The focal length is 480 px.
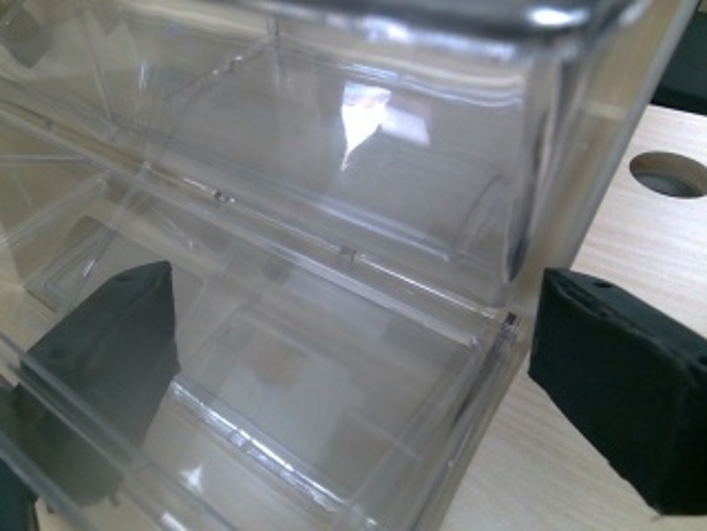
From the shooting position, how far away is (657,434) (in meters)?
0.074

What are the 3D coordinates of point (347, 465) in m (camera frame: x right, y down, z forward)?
(-0.003, 0.088, 0.213)

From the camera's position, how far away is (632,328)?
7.8 centimetres

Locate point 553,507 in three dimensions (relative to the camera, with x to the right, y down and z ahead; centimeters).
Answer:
(8.1, 9.9, 20.3)

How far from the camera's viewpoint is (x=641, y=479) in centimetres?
7.6

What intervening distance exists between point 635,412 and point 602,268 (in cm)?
23.1

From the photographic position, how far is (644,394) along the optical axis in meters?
0.076

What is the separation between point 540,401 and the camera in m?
0.233

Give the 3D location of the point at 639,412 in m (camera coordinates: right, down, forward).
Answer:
(0.043, 0.022, 0.077)

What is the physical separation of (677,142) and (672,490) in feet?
1.208

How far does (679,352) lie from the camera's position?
7.2cm

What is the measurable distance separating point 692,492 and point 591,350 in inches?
0.92

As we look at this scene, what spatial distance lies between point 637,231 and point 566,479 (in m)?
0.168

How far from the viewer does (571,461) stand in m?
0.215

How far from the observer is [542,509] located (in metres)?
0.202

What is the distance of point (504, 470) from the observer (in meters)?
0.213

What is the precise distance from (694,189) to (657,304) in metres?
0.132
